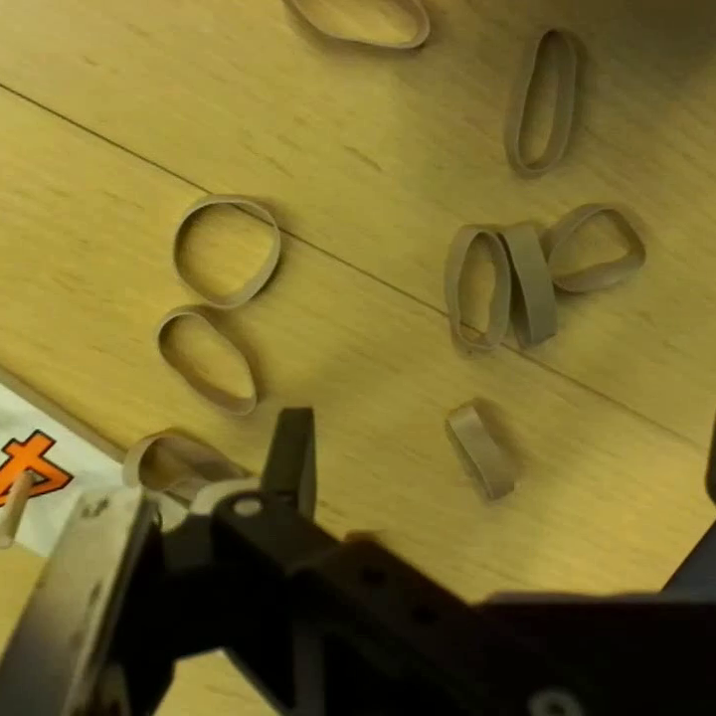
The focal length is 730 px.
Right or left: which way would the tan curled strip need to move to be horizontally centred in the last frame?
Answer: right
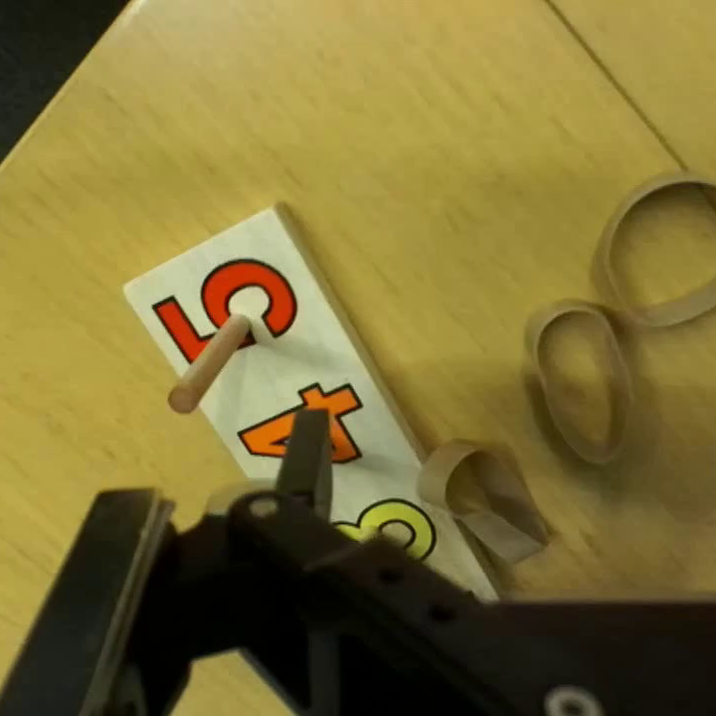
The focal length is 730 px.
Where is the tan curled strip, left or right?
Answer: right
